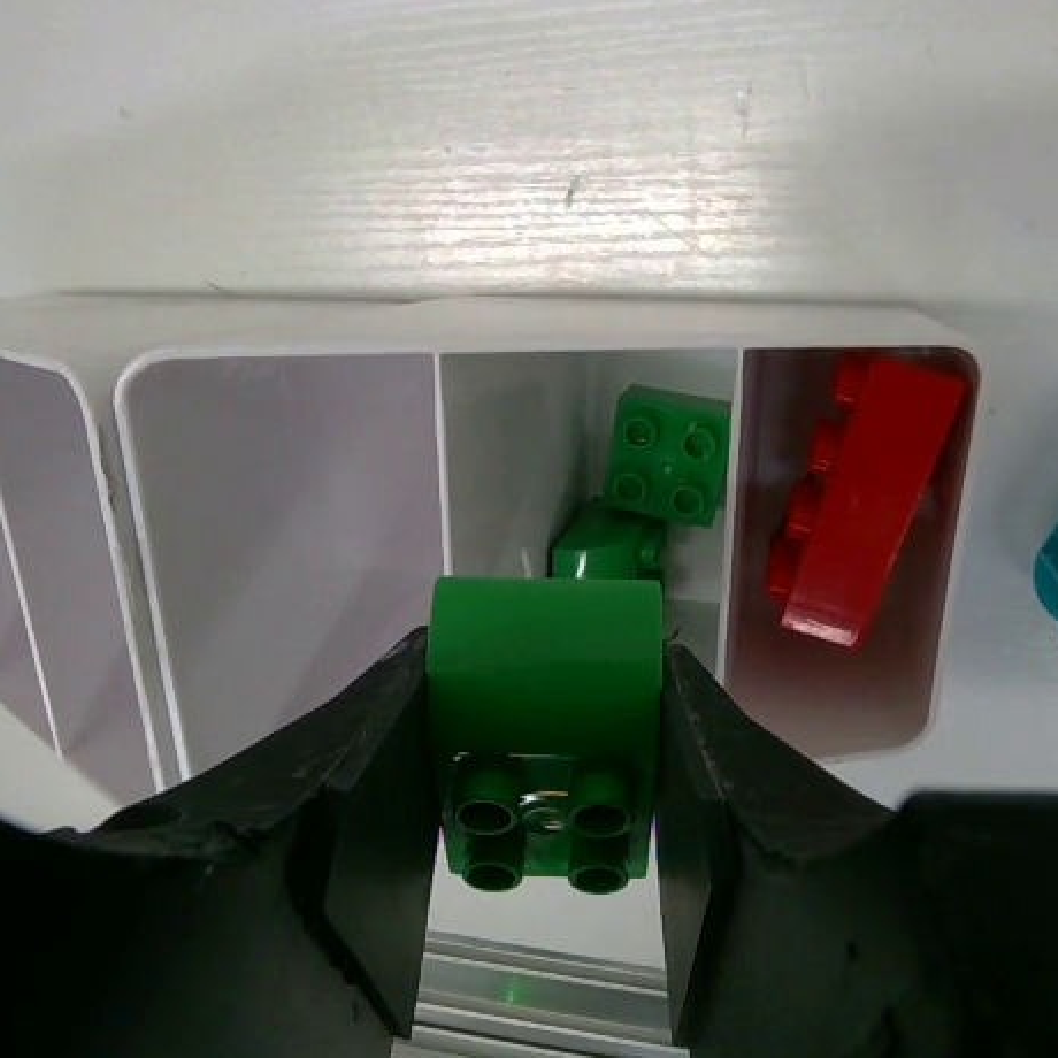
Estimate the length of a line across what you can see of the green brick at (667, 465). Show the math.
Actual span ~ 3.4 cm
Endpoints: (660, 517), (678, 394)
Span in pixels = sqrt((678 - 660)**2 + (517 - 394)**2) = 124 px
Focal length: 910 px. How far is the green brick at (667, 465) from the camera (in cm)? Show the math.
Depth = focal length * actual span / span in pixels = 910 * 3.4 / 124 = 25.0 cm
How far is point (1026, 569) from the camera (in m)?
0.256
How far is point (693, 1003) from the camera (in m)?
0.088
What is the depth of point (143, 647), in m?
0.160
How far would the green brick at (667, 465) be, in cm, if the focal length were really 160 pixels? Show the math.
Depth = focal length * actual span / span in pixels = 160 * 3.4 / 124 = 4.4 cm
